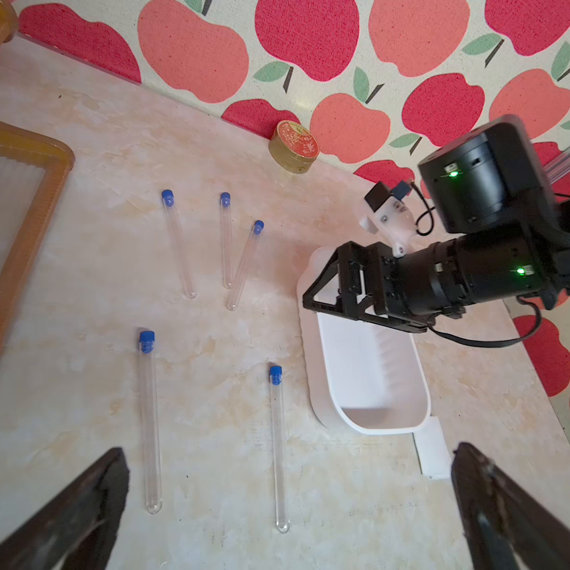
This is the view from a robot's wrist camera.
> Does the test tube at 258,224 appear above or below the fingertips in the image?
Above.
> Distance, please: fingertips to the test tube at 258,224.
Approx. 43.9 cm.
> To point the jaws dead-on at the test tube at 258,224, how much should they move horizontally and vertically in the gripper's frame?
4.3 cm left / 6.9 cm down.
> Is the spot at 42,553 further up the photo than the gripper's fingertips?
No.
